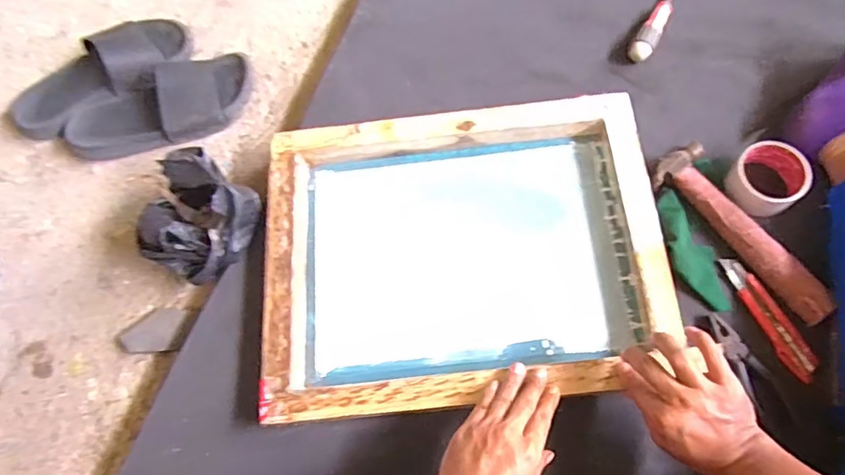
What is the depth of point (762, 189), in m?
0.629
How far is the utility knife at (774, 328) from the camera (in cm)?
62.1
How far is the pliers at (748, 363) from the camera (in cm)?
60.1
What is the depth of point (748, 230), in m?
0.615
